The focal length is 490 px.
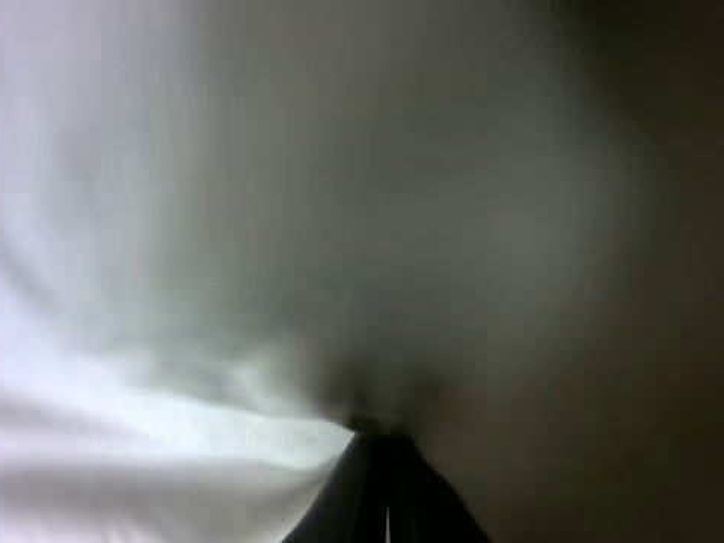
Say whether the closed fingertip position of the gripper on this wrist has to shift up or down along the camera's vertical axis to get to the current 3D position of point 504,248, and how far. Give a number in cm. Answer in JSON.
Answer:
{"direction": "up", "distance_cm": 3.9}

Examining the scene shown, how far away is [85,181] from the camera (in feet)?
0.383

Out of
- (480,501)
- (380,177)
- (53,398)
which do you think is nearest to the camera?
(380,177)

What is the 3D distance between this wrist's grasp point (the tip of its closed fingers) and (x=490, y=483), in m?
0.033

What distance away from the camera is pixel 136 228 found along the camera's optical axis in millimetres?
116

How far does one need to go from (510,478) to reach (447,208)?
0.208 feet

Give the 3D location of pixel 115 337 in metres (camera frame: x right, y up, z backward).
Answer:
(-0.064, -0.017, -0.129)

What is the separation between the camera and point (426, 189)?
0.092m

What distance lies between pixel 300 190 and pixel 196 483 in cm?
8.9

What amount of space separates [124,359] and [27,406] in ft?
0.148

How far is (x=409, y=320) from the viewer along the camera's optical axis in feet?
0.335

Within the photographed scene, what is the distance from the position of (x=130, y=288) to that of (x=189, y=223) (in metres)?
0.027

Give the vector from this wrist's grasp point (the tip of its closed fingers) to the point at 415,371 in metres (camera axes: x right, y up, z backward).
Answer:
(0.007, 0.013, -0.011)

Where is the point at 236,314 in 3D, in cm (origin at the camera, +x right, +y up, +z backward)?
(-2.9, -1.0, -11.5)

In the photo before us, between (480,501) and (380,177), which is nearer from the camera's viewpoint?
(380,177)

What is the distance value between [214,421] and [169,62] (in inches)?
3.33

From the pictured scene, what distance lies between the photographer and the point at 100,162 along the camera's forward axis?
11.3 cm

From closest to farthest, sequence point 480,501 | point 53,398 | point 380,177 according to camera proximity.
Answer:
point 380,177
point 480,501
point 53,398

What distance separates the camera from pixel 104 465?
147 millimetres

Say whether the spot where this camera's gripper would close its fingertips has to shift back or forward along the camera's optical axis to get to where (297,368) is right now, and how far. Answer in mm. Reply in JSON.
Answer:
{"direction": "forward", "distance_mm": 20}

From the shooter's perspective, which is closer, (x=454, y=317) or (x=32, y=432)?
(x=454, y=317)

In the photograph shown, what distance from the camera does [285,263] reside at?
4.18 inches

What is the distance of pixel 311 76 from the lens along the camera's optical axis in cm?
8.9

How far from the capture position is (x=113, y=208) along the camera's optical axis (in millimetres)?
117

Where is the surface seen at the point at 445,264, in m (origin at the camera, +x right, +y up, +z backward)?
(0.017, 0.001, -0.096)

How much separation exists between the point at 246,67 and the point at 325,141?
0.065ft
